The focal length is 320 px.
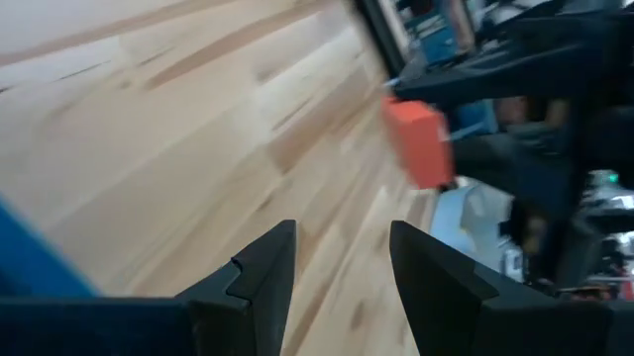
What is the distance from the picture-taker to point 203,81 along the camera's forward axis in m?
0.291

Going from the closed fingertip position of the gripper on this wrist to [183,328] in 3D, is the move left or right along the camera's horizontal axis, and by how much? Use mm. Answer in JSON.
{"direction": "left", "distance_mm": 25}

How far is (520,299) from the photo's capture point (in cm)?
6.0

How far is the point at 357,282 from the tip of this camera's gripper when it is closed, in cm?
32.1

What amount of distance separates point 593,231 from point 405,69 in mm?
514

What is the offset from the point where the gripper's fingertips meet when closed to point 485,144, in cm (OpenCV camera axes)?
(8.8, -4.0, 7.8)

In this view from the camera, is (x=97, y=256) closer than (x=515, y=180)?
No

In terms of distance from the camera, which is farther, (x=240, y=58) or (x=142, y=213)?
(x=240, y=58)

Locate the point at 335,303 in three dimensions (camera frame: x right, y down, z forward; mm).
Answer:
(19, 142, 371)

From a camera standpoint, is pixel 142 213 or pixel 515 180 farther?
pixel 142 213

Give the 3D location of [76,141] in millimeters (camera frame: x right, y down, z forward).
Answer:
(-158, -26, 207)

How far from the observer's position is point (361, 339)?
0.393 metres

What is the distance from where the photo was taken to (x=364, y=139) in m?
0.495

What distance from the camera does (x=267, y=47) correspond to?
36.8cm

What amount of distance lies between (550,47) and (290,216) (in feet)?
0.840

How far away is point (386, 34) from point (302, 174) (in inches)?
15.55

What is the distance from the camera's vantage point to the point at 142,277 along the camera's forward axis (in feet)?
0.727

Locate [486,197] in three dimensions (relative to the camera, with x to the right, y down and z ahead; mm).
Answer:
(369, 36, 702)

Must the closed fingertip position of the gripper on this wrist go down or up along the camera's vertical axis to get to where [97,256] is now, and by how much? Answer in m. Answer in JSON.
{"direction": "down", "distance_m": 0.030}

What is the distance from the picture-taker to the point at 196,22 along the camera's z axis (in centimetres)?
29.7

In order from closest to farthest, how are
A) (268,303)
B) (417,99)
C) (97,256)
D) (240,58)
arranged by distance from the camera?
(268,303) < (417,99) < (97,256) < (240,58)

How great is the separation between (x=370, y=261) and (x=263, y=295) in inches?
15.77

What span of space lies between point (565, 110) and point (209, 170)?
25.3cm

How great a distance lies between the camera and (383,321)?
43.8cm

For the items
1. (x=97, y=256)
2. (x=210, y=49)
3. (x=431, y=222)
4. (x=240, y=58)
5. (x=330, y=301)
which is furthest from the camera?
(x=431, y=222)

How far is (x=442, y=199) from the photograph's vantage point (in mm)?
681

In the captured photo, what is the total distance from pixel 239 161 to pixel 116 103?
110 millimetres
